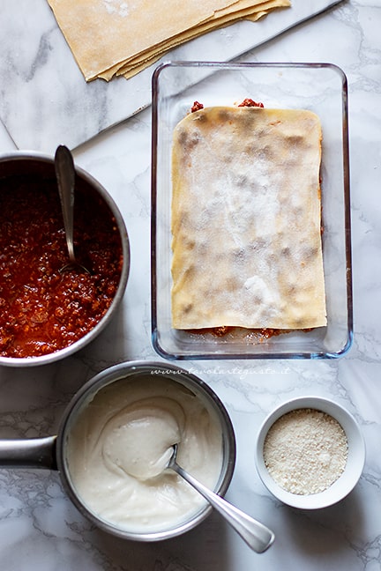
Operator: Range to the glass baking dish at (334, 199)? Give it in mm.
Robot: 1225 mm, roughly.
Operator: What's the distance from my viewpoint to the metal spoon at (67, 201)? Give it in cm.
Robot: Its depth is about 113.2 cm.
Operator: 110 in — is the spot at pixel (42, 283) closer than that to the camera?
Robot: yes
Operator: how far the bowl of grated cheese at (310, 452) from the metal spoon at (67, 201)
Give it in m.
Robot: About 0.369 m, straight-line.
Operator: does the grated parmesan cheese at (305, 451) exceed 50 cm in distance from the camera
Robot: yes
